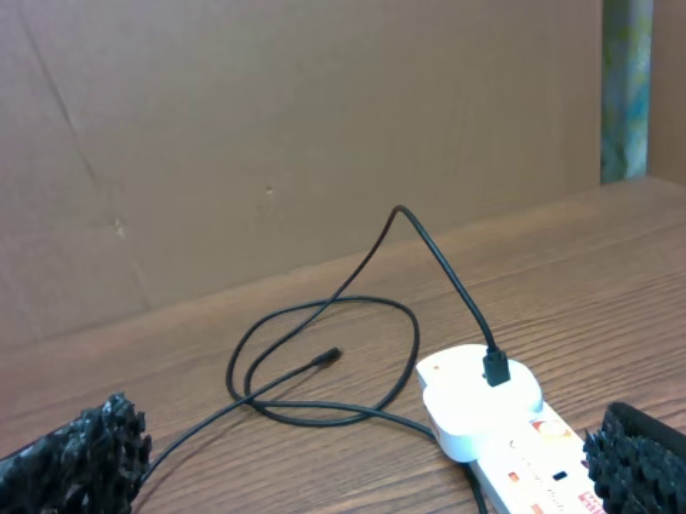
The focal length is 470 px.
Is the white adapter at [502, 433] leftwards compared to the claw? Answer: No.
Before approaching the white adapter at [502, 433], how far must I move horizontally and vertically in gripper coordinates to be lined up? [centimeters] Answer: Right: 7.2 centimeters, down: 13.5 centimeters.
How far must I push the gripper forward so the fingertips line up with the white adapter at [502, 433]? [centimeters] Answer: Around 13.0 centimeters.
